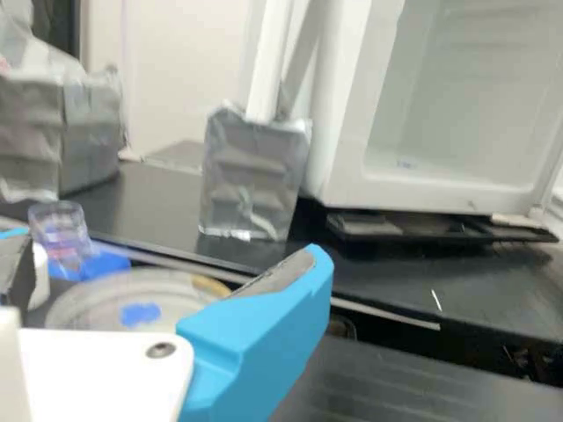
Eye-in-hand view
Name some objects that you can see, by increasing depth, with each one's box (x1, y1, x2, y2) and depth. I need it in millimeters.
1. clear plastic cup: [28, 201, 94, 267]; 284 mm
2. silver foil box: [200, 106, 311, 241]; 359 mm
3. black plastic tray: [326, 211, 559, 244]; 375 mm
4. white microwave: [282, 0, 563, 215]; 604 mm

